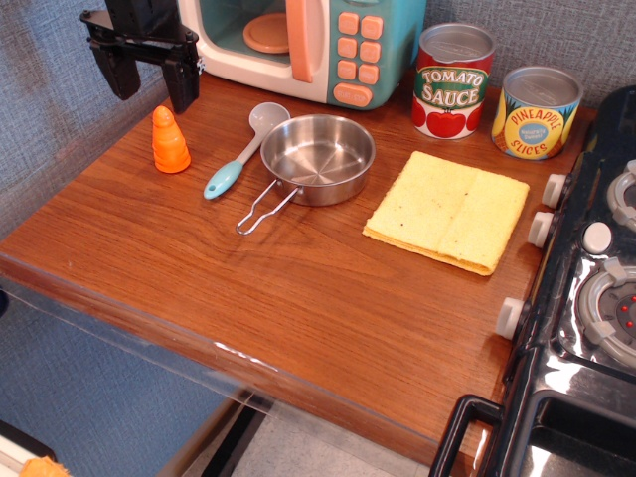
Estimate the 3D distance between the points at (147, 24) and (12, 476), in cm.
31.5
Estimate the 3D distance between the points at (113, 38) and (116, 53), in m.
0.012
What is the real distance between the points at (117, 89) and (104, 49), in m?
0.037
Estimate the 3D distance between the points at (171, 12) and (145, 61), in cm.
4.2
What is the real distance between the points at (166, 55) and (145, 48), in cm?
2.1
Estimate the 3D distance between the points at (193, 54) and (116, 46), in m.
0.070
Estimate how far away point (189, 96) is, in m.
0.484
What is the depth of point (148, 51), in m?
0.460
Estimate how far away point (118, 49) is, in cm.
46.9
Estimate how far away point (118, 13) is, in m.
0.434
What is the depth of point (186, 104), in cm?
47.4
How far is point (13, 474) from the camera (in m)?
0.256
